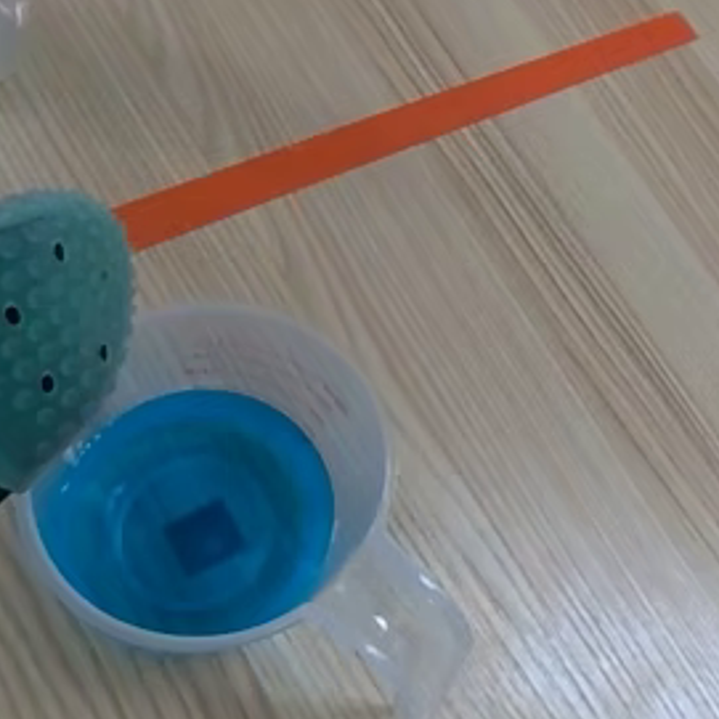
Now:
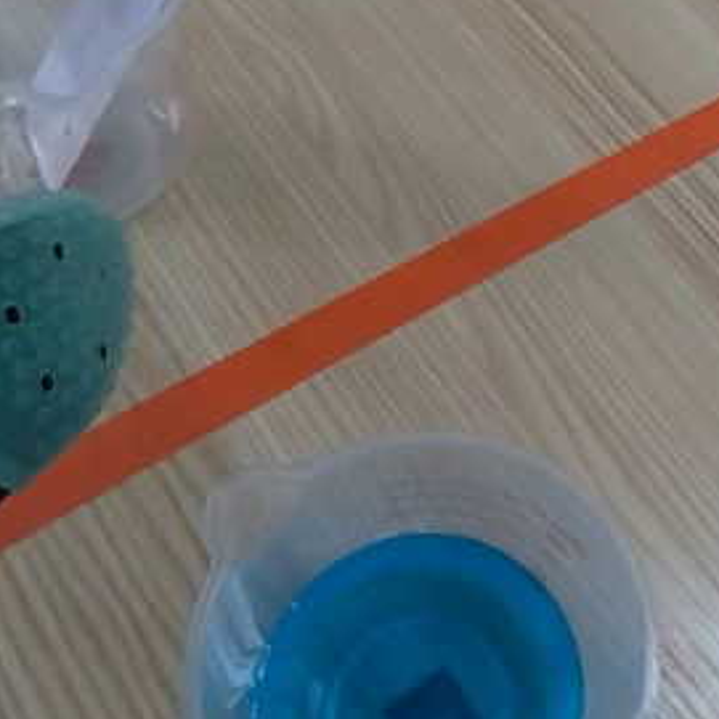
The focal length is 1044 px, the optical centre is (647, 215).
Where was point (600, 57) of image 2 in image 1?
[415, 15]
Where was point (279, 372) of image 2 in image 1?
hidden
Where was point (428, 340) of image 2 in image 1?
[232, 239]
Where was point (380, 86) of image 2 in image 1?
[213, 12]
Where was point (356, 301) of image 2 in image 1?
[172, 197]
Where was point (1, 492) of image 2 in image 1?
on the gripper
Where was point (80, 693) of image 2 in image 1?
out of view
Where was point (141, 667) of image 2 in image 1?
out of view
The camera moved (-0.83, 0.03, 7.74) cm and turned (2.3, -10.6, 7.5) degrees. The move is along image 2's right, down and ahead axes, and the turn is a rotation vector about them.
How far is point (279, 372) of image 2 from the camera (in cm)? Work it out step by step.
Match in image 1: hidden, so can't triangulate
Estimated depth ~ 32.5 cm
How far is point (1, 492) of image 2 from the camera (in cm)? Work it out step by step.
Match in image 1: it moves with the camera, so can't triangulate
Estimated depth ~ 9.2 cm
